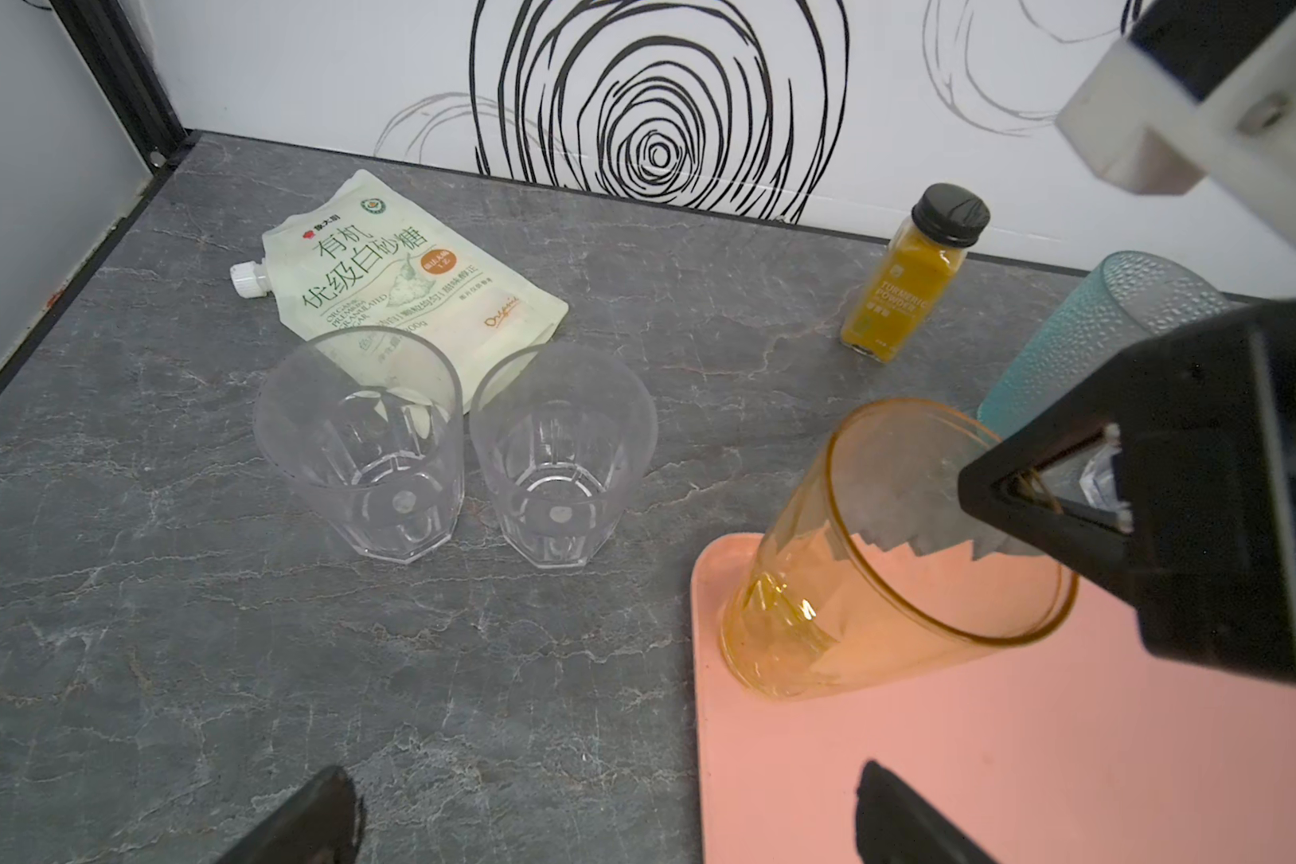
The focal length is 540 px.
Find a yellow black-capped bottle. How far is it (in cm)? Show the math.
Position in the image: (912, 279)
Edges: (885, 253), (944, 291)
Span in the image = sqrt((944 - 885)^2 + (291 - 253)^2) = 70 px
Actual span: about 4.4 cm
Distance from the camera = focal length * actual span / span in the image = 540 * 4.4 / 70 = 33.9 cm
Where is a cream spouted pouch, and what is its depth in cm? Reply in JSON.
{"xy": [395, 271], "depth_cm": 37.7}
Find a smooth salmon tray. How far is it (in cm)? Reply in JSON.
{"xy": [1087, 785], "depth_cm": 27.4}
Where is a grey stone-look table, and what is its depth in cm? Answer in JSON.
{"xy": [96, 662], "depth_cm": 25.0}
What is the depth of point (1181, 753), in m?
0.288
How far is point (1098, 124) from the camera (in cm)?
13.5
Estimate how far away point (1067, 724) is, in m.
0.288
